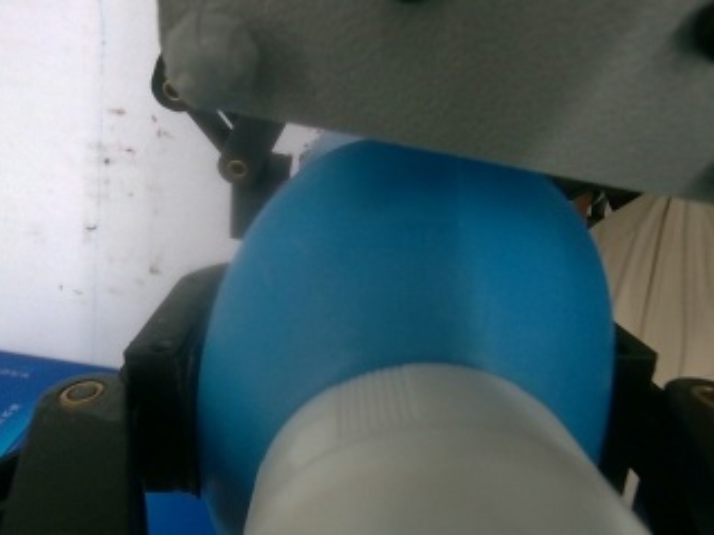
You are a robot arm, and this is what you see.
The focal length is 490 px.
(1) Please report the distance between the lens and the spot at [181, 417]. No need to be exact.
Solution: The spot at [181, 417] sits about 7 cm away.
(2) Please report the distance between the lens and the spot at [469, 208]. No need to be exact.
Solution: The spot at [469, 208] sits about 7 cm away.
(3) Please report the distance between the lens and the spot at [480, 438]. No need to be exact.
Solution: The spot at [480, 438] sits about 5 cm away.
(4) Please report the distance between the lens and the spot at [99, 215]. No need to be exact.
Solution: The spot at [99, 215] sits about 30 cm away.
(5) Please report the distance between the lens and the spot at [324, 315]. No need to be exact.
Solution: The spot at [324, 315] sits about 6 cm away.
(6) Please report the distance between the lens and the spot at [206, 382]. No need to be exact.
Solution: The spot at [206, 382] sits about 7 cm away.
